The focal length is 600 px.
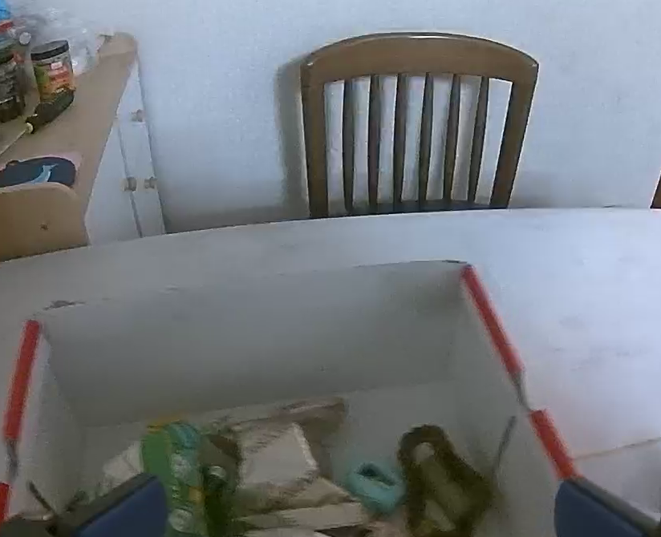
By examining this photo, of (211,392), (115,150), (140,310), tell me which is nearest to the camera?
(140,310)

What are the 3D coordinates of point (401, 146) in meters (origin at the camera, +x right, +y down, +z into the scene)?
(0.137, -0.243, 1.162)

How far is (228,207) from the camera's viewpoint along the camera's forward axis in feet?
4.243

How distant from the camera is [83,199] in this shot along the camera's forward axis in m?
0.600

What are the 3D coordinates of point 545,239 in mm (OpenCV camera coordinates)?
(216, -33, 577)

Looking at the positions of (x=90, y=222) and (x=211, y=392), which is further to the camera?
(x=90, y=222)

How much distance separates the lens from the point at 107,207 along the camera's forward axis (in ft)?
2.341

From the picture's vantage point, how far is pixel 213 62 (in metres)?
1.091

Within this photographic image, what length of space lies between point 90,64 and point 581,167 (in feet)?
3.703

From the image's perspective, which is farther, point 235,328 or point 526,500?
point 235,328

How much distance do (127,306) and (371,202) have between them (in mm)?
907

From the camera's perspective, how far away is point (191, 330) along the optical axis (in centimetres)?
36.5

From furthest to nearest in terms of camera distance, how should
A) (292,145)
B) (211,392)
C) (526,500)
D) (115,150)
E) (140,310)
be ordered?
(292,145) > (115,150) > (211,392) > (140,310) > (526,500)

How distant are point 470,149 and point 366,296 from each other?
34.95 inches

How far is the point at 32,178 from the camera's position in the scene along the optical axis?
2.069 ft

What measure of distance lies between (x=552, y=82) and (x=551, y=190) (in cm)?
29.2

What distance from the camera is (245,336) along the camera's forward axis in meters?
0.375

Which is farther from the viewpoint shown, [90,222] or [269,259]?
[90,222]

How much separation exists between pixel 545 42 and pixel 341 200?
56.4 centimetres

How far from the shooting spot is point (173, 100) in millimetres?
1124

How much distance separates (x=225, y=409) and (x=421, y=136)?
0.874 meters

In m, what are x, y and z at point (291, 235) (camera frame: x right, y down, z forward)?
(-0.038, -0.032, 0.578)

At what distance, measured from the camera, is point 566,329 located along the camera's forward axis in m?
0.476
